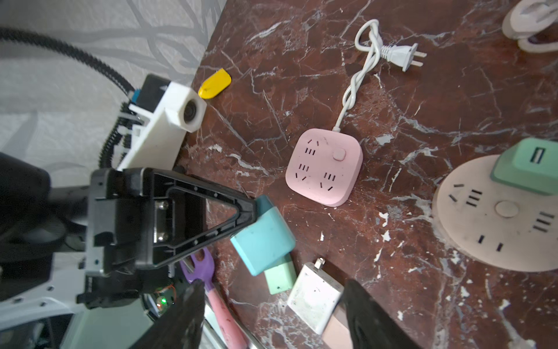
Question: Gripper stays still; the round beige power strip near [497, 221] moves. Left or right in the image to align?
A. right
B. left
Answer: B

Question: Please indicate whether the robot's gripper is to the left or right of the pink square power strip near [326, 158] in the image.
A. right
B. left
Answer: B

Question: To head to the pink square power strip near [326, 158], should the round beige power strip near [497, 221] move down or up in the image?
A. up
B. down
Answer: A

